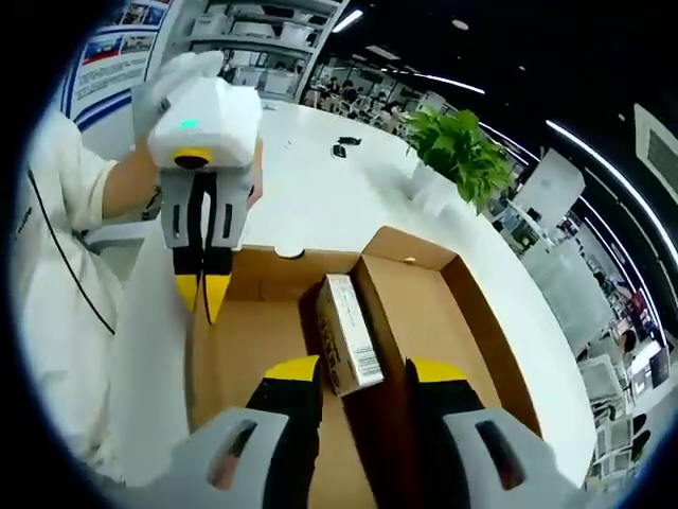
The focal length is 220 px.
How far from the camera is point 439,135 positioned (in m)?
0.505

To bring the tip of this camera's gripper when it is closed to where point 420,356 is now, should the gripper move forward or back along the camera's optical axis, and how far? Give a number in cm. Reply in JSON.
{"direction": "forward", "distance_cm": 4.9}

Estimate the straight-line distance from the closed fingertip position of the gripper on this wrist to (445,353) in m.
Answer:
0.115

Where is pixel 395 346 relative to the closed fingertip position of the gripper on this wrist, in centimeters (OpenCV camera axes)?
(2.1, 1.8, 4.8)

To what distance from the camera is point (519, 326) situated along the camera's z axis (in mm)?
459

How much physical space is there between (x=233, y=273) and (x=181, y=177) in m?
0.105

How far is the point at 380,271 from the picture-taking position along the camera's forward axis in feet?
0.764

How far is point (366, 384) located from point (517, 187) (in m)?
5.412

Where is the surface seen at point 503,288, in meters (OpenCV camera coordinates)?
(0.433, 0.089, 0.553)

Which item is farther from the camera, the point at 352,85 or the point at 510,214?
the point at 352,85

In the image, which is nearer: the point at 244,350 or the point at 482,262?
the point at 244,350

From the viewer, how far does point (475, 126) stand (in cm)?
45.2

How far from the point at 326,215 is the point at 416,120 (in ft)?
1.365

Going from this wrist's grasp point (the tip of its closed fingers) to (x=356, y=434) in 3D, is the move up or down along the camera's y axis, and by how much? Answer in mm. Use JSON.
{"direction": "down", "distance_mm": 127}

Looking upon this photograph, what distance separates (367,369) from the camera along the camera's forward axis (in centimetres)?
17.4

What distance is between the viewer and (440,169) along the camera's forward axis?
1.801 ft

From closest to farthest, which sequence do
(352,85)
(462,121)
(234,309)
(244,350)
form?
(244,350)
(234,309)
(462,121)
(352,85)

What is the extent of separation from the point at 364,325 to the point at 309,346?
7.6 cm

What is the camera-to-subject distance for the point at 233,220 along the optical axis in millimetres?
152

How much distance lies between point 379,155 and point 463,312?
834mm

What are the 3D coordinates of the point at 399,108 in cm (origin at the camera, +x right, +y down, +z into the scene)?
(105.0, -367.3, 450.3)

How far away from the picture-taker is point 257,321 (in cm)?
22.7

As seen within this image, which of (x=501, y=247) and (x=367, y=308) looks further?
(x=501, y=247)

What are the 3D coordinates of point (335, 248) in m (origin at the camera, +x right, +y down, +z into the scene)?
(-0.036, -0.017, 0.367)

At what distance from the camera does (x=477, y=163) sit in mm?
493

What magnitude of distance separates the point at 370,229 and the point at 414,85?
5.663 metres

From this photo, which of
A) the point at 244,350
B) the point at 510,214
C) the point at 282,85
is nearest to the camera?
the point at 244,350
